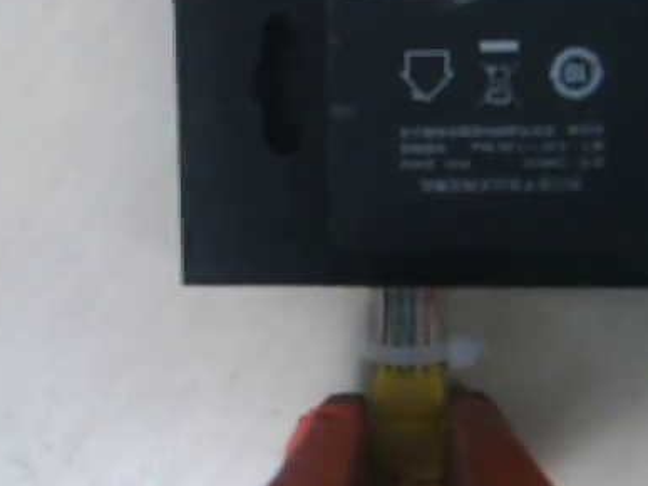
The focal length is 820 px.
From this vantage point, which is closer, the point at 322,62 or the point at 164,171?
the point at 322,62

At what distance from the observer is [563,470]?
0.408 feet

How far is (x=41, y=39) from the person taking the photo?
0.433ft

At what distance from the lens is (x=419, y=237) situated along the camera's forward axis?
0.10 metres

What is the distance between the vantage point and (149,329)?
133 millimetres

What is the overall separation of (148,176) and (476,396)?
0.198ft

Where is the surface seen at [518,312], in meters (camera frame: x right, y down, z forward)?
(0.030, 0.011, 0.124)

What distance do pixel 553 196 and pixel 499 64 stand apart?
1.6cm

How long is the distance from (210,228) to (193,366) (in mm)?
38

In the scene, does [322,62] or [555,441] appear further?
[555,441]

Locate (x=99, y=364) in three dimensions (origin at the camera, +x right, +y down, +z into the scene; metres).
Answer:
(-0.035, 0.019, 0.135)

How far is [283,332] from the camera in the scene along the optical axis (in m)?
0.13

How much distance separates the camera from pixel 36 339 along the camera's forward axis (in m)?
0.14

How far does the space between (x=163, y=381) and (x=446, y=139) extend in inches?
2.55

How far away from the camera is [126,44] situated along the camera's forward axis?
0.13m

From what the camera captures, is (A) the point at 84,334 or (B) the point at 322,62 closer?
(B) the point at 322,62

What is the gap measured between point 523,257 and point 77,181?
73 millimetres

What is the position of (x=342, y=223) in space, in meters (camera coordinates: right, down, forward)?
(0.002, -0.002, 0.098)

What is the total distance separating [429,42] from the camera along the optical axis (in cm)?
9.4

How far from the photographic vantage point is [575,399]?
0.404 ft

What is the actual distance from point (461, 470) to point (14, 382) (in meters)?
0.08
